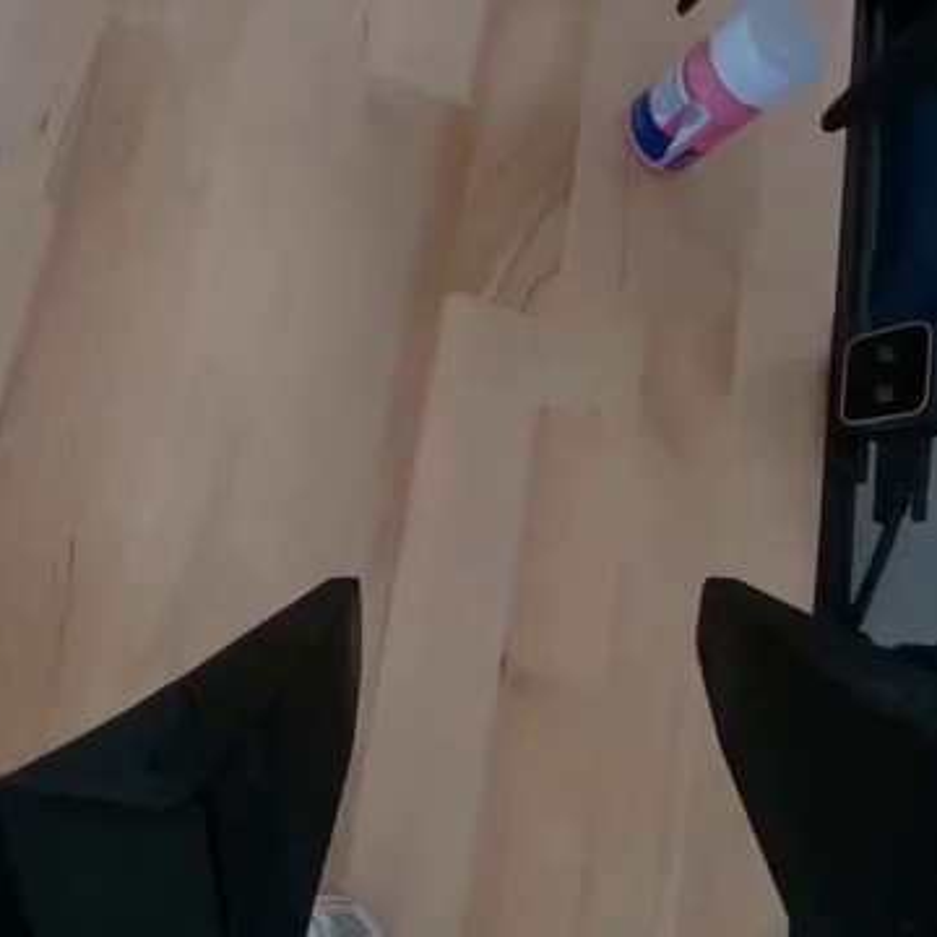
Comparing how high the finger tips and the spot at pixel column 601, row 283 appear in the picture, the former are lower.
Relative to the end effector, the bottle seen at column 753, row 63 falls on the right.
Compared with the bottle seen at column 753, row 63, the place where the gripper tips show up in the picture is lower.
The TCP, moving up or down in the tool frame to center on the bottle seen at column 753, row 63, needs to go 9.2 cm up.
